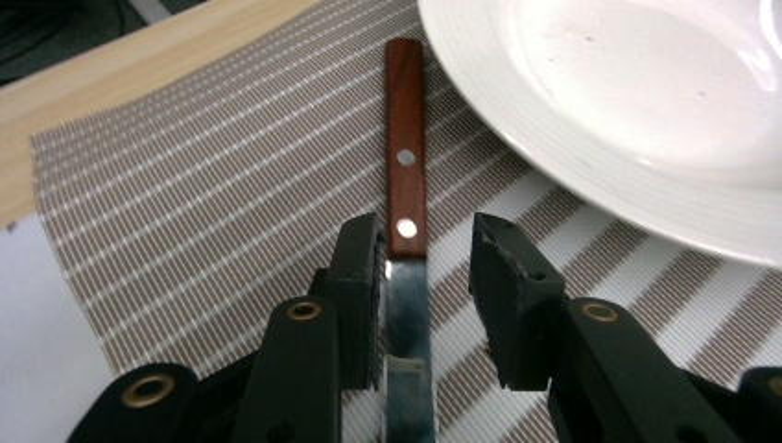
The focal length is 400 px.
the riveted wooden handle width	1.3 cm
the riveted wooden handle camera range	14.4 cm
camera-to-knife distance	11.3 cm
